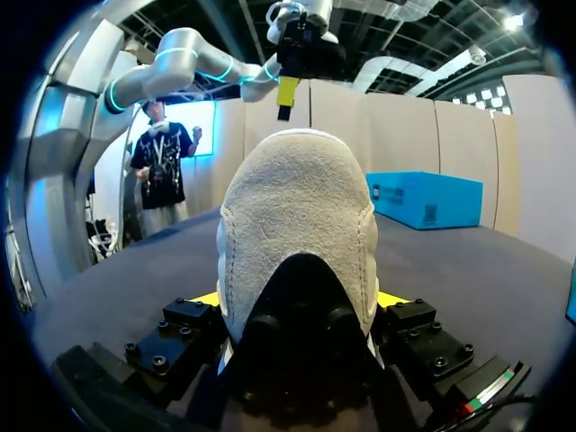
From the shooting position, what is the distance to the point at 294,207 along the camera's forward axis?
79mm

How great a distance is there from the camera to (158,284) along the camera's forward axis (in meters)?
0.166

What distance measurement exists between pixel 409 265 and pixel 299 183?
22.3 cm

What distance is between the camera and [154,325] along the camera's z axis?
105mm

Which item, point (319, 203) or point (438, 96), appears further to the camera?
point (438, 96)

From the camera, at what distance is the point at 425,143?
61.05 inches

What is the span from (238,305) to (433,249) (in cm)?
32.4

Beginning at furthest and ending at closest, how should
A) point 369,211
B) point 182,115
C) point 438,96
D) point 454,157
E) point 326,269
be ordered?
point 438,96 > point 182,115 > point 454,157 > point 369,211 > point 326,269

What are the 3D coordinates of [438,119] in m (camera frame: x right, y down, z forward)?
(1.489, -1.101, 1.415)

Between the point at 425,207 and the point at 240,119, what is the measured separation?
6.748 ft

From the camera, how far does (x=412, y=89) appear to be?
366.6 cm

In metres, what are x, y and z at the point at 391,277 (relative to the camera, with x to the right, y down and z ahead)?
(0.107, 0.067, 0.199)

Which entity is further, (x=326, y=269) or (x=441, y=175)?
(x=441, y=175)

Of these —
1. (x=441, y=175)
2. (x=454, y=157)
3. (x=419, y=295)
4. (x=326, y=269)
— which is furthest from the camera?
(x=454, y=157)

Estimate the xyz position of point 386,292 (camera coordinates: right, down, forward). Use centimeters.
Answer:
(8.9, 7.3, 17.2)

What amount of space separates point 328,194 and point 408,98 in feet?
7.308

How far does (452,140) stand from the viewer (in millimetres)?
1406

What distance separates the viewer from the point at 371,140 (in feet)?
5.694

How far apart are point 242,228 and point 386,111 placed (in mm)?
2117

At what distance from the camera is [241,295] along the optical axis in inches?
2.92

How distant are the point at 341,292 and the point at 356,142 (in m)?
1.916

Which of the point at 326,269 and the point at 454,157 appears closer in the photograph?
the point at 326,269

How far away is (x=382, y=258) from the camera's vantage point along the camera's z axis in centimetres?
25.4
